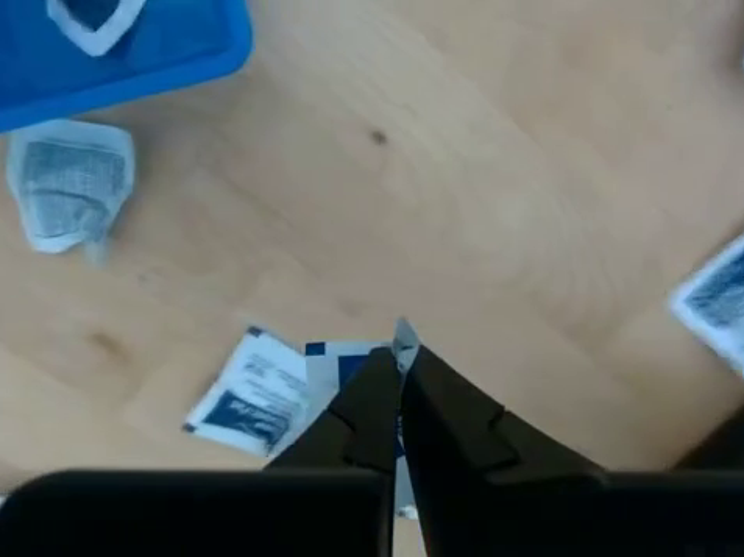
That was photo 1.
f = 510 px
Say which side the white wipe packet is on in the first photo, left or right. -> left
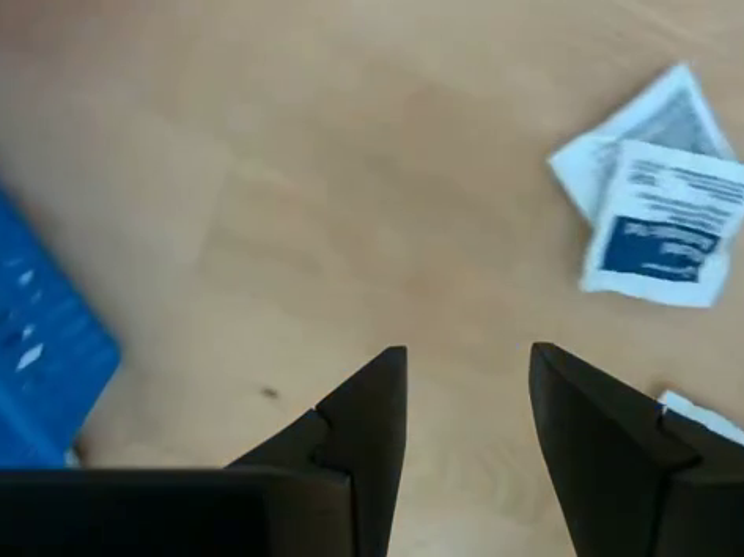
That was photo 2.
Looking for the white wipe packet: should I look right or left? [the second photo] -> right
